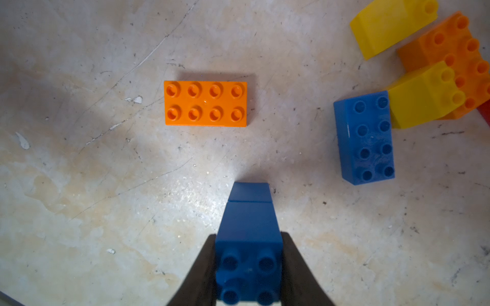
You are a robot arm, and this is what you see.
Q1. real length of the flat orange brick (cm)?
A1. around 6.5 centimetres

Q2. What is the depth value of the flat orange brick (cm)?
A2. around 13.4 centimetres

